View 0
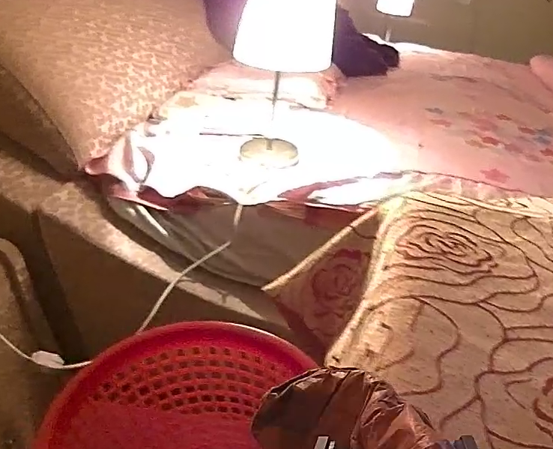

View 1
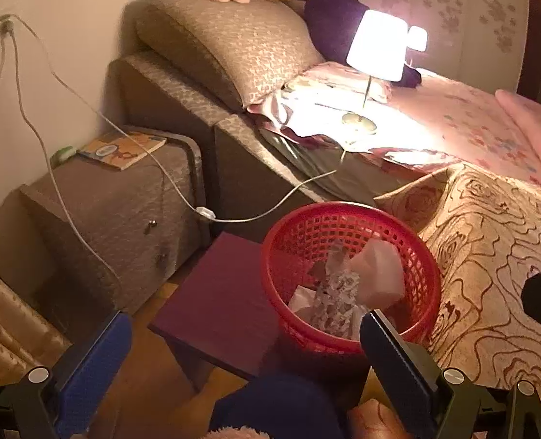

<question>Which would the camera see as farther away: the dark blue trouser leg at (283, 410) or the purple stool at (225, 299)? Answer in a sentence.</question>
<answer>Ranking the dark blue trouser leg at (283, 410) and the purple stool at (225, 299) by depth, the farther comes out as the purple stool.</answer>
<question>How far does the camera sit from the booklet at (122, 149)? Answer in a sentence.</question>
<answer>Along the camera's viewing axis, the booklet at (122, 149) is 0.783 m out.</answer>
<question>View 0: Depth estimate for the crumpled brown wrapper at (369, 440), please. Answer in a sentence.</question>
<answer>The camera is separated from the crumpled brown wrapper at (369, 440) by 0.102 m.</answer>
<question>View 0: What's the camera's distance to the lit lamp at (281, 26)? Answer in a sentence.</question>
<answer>The camera is separated from the lit lamp at (281, 26) by 0.713 m.</answer>
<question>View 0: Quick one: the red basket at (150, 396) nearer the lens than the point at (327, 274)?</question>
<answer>yep</answer>
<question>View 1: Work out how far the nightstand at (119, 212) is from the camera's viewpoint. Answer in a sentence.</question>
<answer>From where the picture was taken, the nightstand at (119, 212) is about 0.652 m away.</answer>
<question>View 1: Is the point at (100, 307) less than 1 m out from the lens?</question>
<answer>yep</answer>
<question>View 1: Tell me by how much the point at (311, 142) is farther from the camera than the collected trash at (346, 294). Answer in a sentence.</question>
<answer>Compared with the collected trash at (346, 294), the point at (311, 142) is farther from the lens by 0.494 m.</answer>
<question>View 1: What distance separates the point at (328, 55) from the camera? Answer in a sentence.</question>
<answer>The depth of the point at (328, 55) is 1.328 m.</answer>
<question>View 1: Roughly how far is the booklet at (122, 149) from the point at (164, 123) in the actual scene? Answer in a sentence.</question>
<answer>In the real scene, the booklet at (122, 149) and the point at (164, 123) are separated by 0.168 m, point to point.</answer>
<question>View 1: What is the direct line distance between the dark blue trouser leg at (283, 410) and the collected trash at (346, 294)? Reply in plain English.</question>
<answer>Straight-line distance, the dark blue trouser leg at (283, 410) to the collected trash at (346, 294): 0.143 m.</answer>
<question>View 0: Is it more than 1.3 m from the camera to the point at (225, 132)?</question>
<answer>nope</answer>
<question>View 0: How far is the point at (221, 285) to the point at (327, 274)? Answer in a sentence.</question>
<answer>Measured point to point, the point at (221, 285) and the point at (327, 274) are 0.381 m apart.</answer>
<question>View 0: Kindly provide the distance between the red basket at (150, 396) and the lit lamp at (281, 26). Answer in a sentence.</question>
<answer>As the crow flies, the red basket at (150, 396) to the lit lamp at (281, 26) is 0.596 m.</answer>
